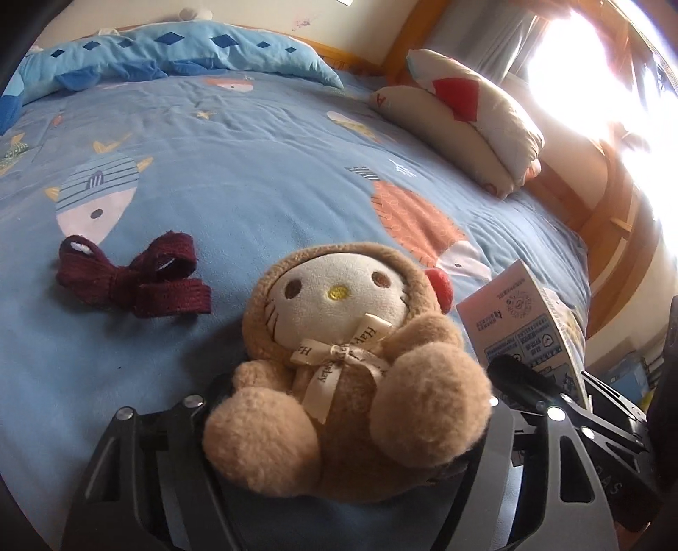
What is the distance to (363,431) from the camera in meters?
0.066

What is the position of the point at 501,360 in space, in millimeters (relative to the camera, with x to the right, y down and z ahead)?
(85, 41, 115)

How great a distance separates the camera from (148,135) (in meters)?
0.220

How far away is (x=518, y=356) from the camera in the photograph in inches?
4.37

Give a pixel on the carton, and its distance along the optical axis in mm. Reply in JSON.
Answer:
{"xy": [526, 321], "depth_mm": 111}

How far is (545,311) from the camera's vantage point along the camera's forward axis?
10.3 centimetres

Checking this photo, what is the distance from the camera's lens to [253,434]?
54mm

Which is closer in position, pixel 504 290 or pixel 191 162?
pixel 504 290

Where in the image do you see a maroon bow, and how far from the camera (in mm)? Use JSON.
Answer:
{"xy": [135, 276], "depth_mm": 94}

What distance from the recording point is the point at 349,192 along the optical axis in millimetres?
265

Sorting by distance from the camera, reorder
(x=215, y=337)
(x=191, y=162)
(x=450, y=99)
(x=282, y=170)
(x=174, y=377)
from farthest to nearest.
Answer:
(x=450, y=99), (x=282, y=170), (x=191, y=162), (x=215, y=337), (x=174, y=377)

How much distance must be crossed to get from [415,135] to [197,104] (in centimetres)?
62.6

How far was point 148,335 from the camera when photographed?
102mm

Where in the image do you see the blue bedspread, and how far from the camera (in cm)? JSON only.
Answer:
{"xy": [254, 169], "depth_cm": 23.3}

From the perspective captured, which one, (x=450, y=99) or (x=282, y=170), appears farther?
(x=450, y=99)

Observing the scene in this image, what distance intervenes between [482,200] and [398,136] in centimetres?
29.1

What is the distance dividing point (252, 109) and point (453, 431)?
1.658ft

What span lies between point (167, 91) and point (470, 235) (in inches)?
25.46

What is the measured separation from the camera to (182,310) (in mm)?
97

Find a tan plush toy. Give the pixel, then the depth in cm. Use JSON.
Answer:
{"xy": [339, 339], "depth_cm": 9.1}

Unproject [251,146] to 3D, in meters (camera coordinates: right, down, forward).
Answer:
(-0.107, -0.165, 0.270)
